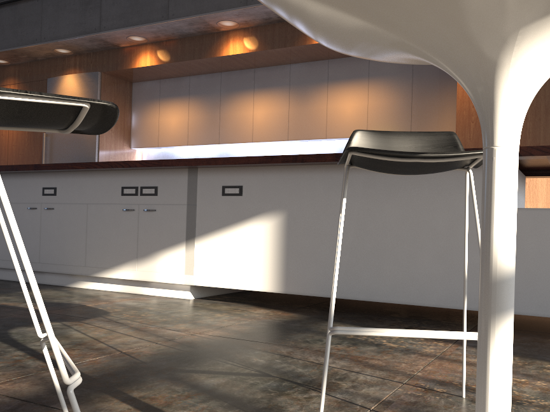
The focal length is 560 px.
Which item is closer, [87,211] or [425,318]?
[425,318]

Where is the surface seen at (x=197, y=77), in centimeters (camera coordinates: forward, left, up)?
(728, 98, 163)

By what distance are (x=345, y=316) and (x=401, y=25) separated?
2.69 m

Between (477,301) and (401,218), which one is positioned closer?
(477,301)

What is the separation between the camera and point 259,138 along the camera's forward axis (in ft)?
22.3

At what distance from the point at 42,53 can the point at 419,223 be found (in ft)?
20.5

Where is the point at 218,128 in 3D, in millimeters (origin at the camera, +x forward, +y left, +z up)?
(7088, 707, 960)

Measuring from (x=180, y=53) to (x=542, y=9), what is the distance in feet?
20.9

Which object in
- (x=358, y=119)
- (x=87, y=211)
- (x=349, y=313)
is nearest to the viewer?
(x=349, y=313)

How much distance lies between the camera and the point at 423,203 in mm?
3117

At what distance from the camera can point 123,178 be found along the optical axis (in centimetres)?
422

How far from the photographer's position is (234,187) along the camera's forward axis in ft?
12.3

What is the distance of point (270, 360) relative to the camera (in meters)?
2.17

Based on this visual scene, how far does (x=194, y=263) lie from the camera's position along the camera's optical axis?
387 centimetres

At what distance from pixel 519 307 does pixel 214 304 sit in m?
1.88

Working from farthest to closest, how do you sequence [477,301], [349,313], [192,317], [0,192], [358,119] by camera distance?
1. [358,119]
2. [349,313]
3. [192,317]
4. [477,301]
5. [0,192]

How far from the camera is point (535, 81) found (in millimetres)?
805

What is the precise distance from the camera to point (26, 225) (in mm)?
4716

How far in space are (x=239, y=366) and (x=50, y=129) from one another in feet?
3.88

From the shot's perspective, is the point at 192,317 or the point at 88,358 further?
the point at 192,317

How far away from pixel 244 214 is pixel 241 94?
3.55m

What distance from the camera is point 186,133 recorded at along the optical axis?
7328mm

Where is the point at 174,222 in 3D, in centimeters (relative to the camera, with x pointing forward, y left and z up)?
(397, 70, -12)
